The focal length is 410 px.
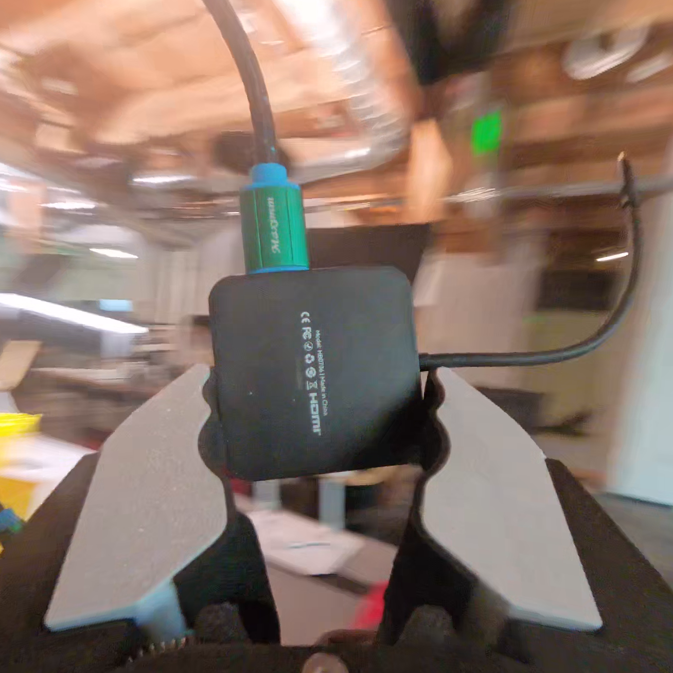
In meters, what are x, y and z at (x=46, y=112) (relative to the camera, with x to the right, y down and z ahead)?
(-3.218, -2.397, 4.896)

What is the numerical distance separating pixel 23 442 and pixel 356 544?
1.023 metres

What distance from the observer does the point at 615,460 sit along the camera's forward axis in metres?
4.059

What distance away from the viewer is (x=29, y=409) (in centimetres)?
293.1

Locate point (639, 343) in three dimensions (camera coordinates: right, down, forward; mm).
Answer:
(2906, 118, 4106)

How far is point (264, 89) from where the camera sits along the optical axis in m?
0.136

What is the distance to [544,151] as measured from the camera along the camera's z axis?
189.34 inches

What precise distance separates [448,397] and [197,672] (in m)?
0.083

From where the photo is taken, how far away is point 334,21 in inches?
89.91

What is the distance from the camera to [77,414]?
10.427 ft

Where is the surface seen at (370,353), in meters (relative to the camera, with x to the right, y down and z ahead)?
(0.010, 0.006, 0.123)

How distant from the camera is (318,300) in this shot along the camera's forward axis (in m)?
0.123

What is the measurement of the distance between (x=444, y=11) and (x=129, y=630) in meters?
3.122

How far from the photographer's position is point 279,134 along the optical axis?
4642mm

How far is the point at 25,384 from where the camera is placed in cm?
285.3
